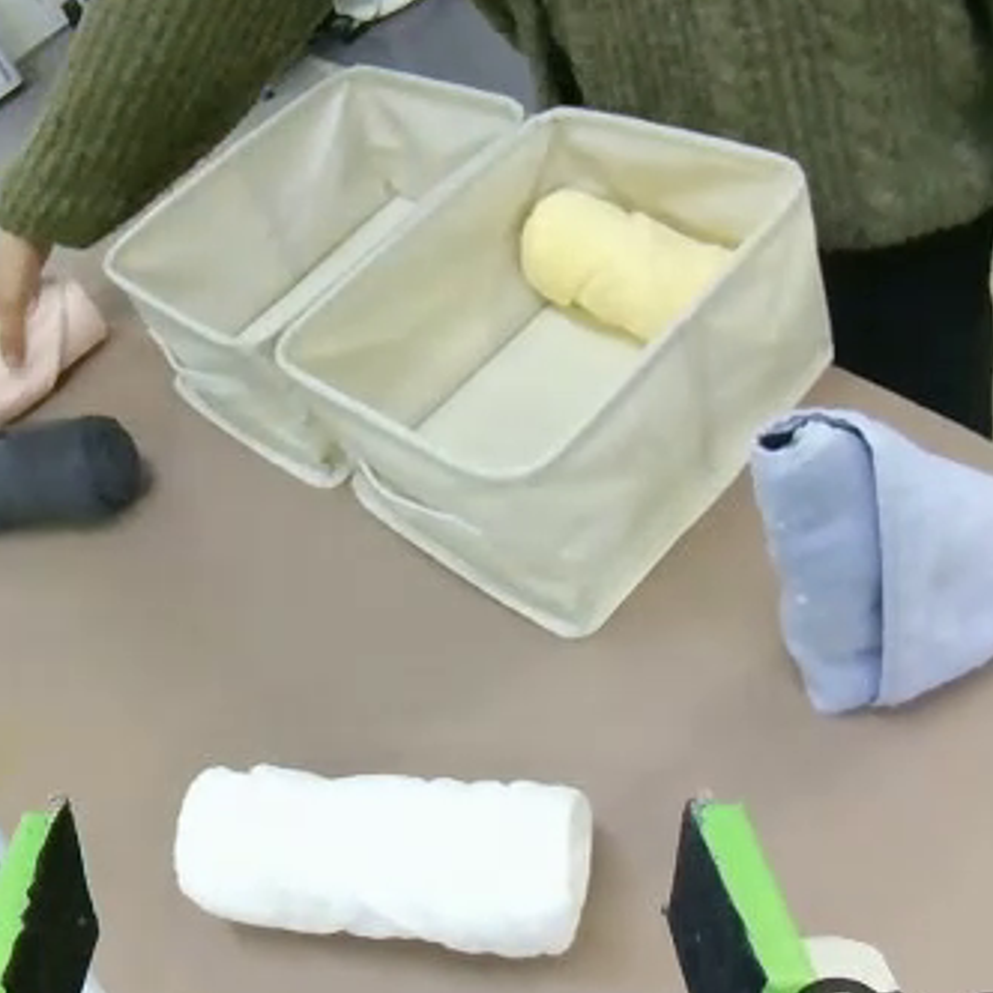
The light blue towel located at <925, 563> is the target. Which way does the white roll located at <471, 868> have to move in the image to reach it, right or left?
Right.
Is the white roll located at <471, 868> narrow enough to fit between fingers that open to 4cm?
No.
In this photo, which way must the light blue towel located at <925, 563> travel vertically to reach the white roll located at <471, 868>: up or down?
Down.
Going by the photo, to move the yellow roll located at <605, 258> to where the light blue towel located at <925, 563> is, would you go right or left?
Right.
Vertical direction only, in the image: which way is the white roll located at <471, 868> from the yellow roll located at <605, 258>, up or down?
Down.
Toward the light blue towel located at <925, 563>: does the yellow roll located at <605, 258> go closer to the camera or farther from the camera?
Closer.
